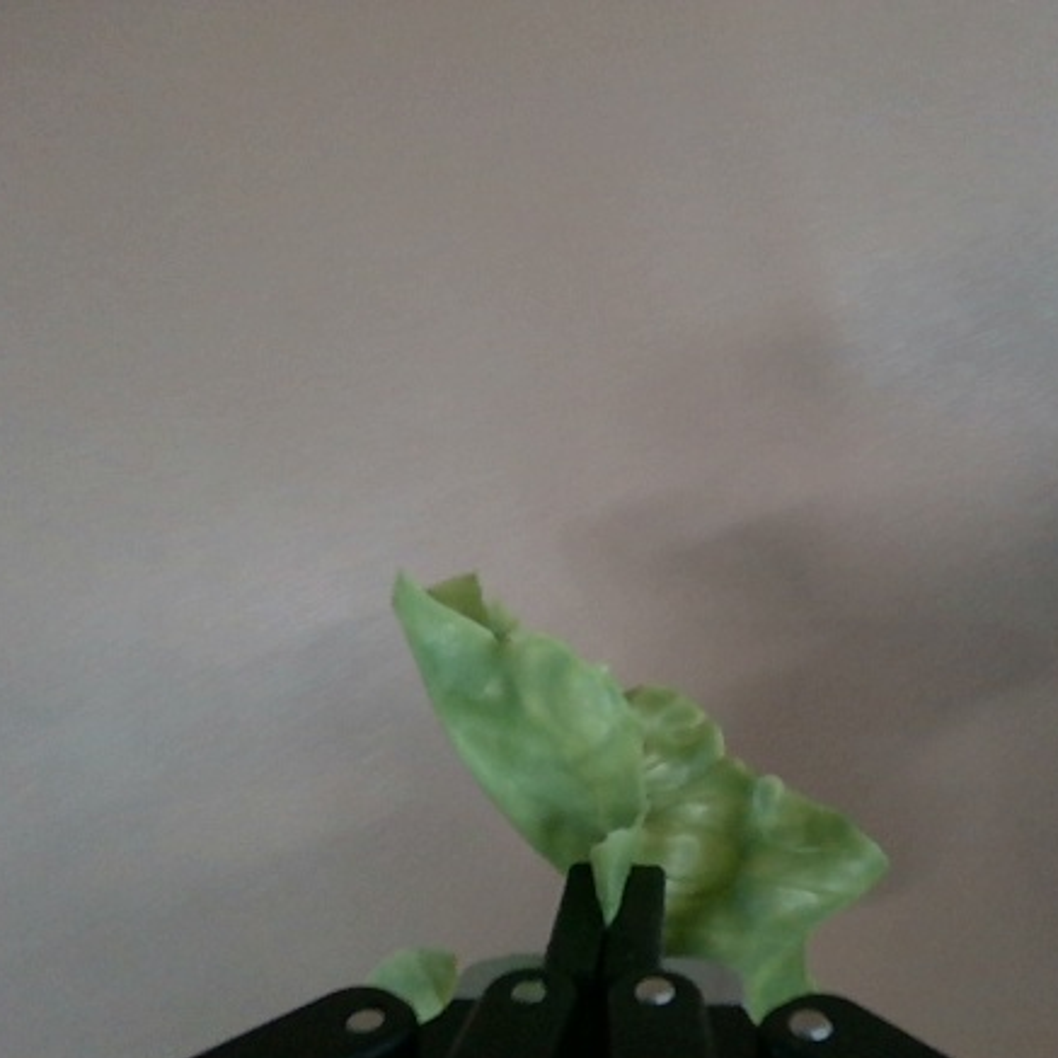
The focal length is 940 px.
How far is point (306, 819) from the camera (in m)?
0.27
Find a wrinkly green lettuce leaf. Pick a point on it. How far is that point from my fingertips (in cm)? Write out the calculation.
Where the fingertips would meet: at (614, 946), depth ≈ 16.4 cm
Wrinkly green lettuce leaf: at (613, 775), depth ≈ 14.9 cm
Ahead = object depth - fingertip depth = 14.9 - 16.4 = -1.5 cm
Right of the fingertips ≈ 0.1 cm
Down from the fingertips ≈ -3.3 cm
Straight-line distance = √(ahead² + right² + down²) = √((-1.5)² + 0.1² + (-3.3)²) = 3.6 cm
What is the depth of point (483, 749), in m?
0.15
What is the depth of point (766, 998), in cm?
15.0
